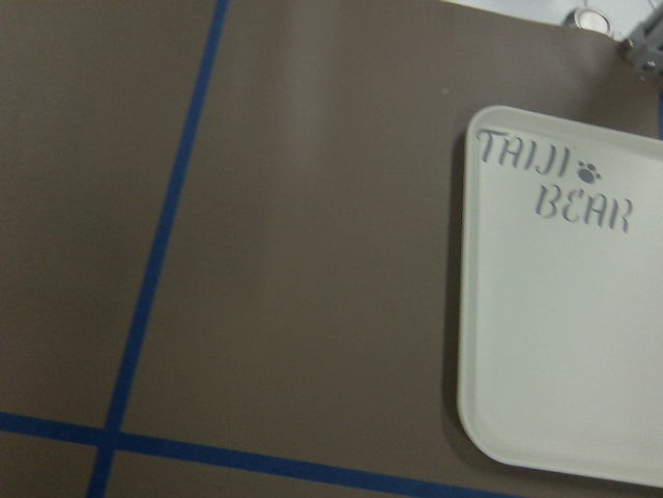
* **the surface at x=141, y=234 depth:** 32.8 cm
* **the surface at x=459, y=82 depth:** 40.6 cm
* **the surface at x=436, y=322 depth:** 33.2 cm
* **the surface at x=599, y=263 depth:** 36.5 cm
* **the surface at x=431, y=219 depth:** 35.8 cm
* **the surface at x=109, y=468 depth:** 28.0 cm
